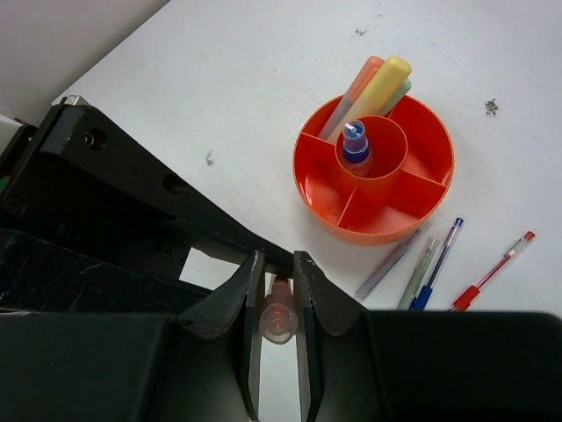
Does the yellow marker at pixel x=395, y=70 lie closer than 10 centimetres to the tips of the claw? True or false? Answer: False.
